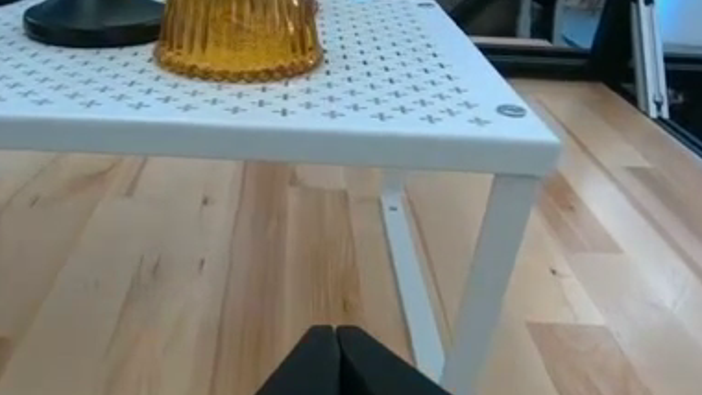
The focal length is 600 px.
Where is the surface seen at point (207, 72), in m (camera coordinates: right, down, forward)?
(-0.056, -0.048, 0.233)

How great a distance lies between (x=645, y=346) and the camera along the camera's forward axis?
342 millimetres

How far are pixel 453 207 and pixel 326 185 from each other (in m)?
0.10

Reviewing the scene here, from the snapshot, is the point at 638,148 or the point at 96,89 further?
the point at 638,148

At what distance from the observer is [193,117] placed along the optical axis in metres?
0.20

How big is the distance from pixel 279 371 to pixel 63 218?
366 millimetres

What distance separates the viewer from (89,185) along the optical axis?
44.0 cm

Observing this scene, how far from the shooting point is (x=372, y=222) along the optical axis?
0.43 meters

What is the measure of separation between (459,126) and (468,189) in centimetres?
30.0

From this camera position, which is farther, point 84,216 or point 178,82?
point 84,216

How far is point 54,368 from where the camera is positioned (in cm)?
27.2

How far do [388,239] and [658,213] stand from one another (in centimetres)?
22.8

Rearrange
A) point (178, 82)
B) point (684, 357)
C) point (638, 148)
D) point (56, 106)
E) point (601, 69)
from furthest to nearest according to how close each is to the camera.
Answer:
point (601, 69)
point (638, 148)
point (684, 357)
point (178, 82)
point (56, 106)

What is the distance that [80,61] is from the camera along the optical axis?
0.24 metres

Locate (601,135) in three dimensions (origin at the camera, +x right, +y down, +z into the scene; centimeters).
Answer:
(24.8, -6.0, 63.8)

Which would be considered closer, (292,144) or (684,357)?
(292,144)

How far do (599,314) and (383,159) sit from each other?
0.745 feet

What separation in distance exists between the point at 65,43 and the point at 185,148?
109 mm

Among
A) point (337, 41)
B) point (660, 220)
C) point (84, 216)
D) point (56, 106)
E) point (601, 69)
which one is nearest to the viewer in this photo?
point (56, 106)

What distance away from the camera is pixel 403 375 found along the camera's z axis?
0.08 m

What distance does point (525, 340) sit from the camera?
0.34 m

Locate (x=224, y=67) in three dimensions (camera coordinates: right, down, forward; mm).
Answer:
(-49, -50, 232)

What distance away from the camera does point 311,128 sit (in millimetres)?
197
